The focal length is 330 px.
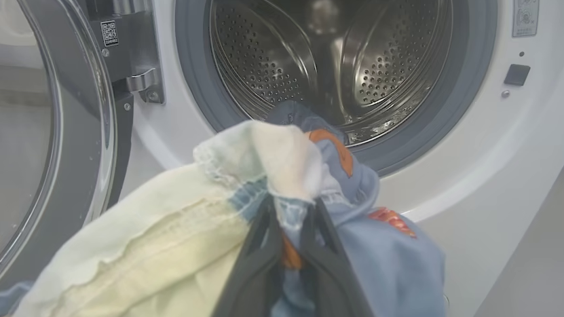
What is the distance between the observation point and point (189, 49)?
36.5 cm

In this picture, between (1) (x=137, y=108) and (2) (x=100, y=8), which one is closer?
(2) (x=100, y=8)

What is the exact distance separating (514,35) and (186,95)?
0.363 metres

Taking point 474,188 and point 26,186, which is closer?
point 26,186

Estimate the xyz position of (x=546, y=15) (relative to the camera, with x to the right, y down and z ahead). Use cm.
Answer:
(26.9, -14.6, 31.2)

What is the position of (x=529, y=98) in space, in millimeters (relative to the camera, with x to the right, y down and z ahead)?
(281, -68, 352)

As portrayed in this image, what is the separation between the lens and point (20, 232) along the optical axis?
0.846 feet

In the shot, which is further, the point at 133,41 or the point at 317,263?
the point at 133,41

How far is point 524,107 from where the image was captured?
1.173ft

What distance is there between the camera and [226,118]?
0.402 meters

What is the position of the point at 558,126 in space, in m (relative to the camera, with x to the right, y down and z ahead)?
(0.315, -0.037, 0.348)

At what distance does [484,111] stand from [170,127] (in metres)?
0.375

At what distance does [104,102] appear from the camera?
22.1 cm

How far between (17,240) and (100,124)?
11.8cm

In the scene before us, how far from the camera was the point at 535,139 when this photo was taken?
0.358 metres

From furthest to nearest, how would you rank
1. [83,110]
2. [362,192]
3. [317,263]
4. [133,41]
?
[133,41] > [83,110] > [362,192] > [317,263]

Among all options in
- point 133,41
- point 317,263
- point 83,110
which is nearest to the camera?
point 317,263

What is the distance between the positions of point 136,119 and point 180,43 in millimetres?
107

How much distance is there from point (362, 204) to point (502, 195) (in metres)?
0.378

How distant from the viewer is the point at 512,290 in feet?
2.157

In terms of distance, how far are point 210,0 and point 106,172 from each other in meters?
0.210

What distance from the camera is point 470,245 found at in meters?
0.444

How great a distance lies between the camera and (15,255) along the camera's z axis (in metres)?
0.252
